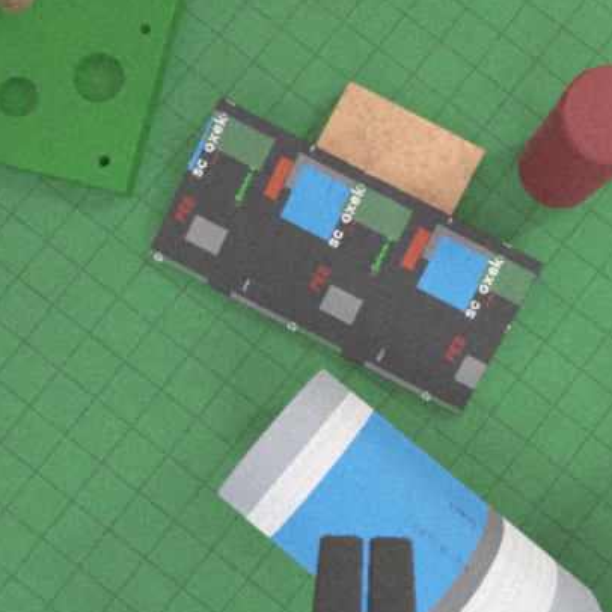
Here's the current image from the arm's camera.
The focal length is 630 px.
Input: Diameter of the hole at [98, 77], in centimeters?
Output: ~2.4 centimetres.
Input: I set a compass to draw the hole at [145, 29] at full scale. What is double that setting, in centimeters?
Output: ~0.5 centimetres.
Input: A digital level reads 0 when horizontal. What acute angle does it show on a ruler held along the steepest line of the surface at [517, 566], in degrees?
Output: ~43°.
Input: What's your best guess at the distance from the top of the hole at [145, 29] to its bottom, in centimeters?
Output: ~0.3 centimetres.
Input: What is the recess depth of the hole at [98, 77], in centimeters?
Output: ~0.7 centimetres.
